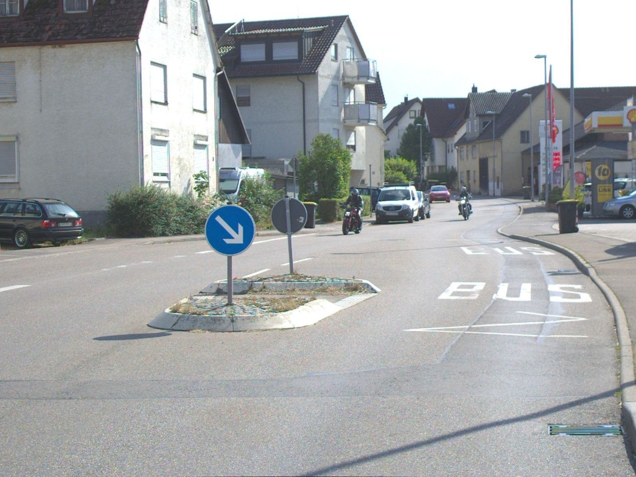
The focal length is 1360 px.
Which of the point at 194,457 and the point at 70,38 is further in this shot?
the point at 70,38

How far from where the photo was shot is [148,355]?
13251 mm

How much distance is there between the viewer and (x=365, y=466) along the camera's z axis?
7889mm

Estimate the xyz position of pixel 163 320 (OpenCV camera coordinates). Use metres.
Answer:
(-1.90, 1.01, 16.79)

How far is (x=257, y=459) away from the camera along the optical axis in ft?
26.8

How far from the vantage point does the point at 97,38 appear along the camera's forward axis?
4610 cm

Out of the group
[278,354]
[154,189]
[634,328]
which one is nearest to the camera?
[278,354]

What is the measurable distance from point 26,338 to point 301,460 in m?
7.30

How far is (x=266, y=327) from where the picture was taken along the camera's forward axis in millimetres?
15381

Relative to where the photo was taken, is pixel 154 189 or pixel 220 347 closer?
pixel 220 347

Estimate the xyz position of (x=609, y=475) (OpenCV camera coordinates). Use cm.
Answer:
(165, 134, 776)

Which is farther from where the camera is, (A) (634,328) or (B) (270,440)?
(A) (634,328)

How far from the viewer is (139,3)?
47009mm

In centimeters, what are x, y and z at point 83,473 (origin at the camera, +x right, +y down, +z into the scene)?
(-134, 133, 776)

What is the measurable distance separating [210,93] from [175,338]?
3926 cm

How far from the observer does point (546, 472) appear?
782 centimetres

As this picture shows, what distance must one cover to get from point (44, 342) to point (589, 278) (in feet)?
45.3

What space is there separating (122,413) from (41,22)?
39.4 metres

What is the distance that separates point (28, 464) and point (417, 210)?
5692 centimetres

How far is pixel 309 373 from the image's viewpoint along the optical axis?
12.0 meters

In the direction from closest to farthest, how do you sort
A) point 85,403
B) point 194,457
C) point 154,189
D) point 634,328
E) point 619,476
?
point 619,476, point 194,457, point 85,403, point 634,328, point 154,189

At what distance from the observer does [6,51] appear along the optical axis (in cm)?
4716

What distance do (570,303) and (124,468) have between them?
13087 millimetres
